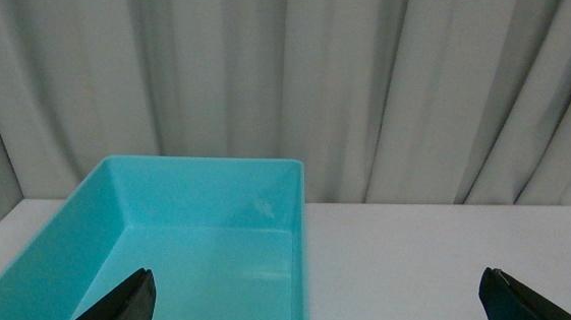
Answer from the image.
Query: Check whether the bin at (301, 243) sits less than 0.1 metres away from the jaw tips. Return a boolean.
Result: False
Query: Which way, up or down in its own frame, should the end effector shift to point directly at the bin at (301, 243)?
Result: Down
